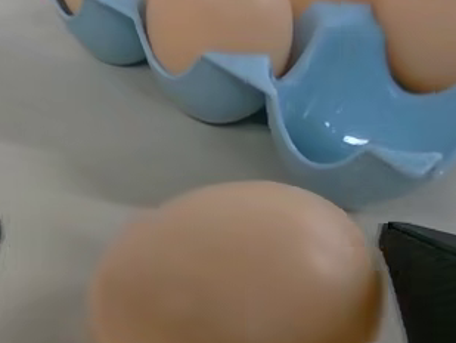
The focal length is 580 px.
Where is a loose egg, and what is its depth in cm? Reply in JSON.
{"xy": [236, 297], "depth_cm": 8.0}
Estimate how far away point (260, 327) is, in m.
0.08
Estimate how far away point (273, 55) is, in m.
0.15
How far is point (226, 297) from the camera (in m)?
0.08
